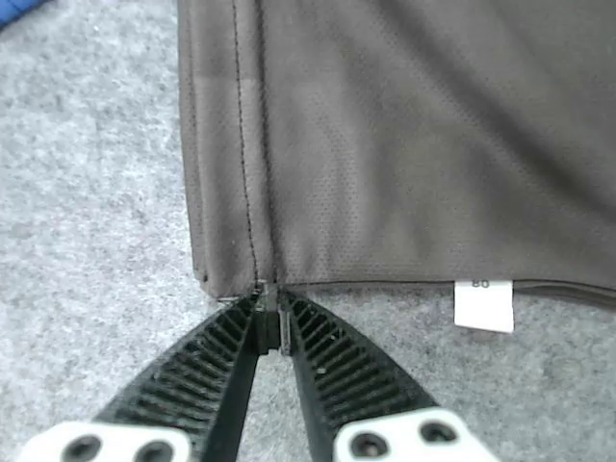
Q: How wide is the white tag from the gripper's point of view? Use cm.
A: 1.7
